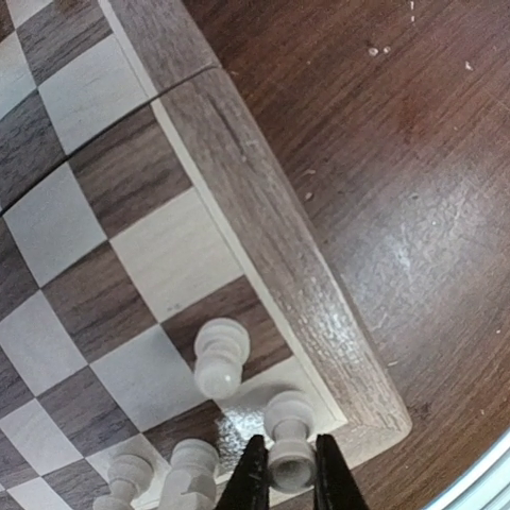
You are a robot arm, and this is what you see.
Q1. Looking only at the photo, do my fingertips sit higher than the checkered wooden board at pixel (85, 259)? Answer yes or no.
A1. No.

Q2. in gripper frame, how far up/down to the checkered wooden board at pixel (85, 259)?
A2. Up: 48 millimetres.

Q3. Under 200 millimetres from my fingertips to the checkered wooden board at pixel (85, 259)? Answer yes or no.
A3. Yes.

